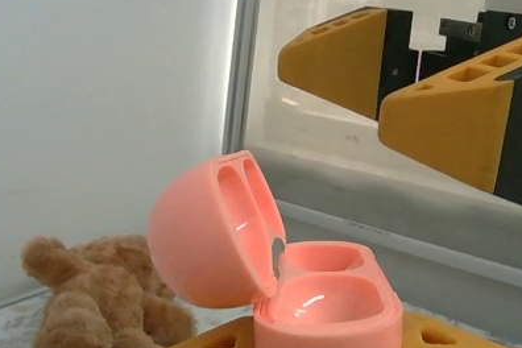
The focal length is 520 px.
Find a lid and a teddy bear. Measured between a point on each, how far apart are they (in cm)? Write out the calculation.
Lid: at (214, 223), depth ≈ 6.4 cm
Teddy bear: at (127, 298), depth ≈ 57.3 cm
Offset across the image ≈ 25.3 cm
Depth offset = 57.3 - 6.4 = 50.9 cm
Straight-line distance = sqrt(offset across the image^2 + depth offset^2) = sqrt(25.3^2 + 50.9^2) = 56.8 cm
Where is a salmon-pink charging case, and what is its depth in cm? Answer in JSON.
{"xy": [328, 318], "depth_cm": 7.0}
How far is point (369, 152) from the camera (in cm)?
93.5
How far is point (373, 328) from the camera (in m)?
0.065
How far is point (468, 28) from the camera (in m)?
0.249
